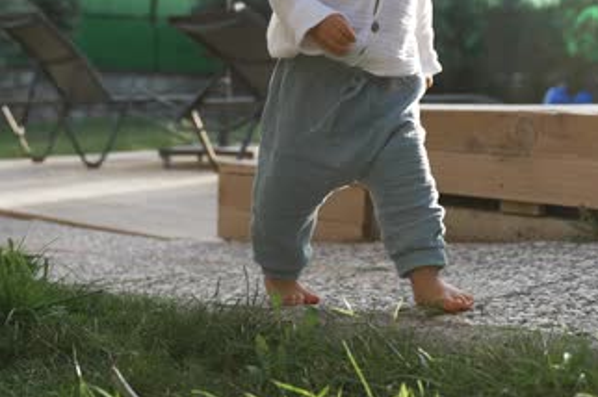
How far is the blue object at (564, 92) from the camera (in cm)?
721.9
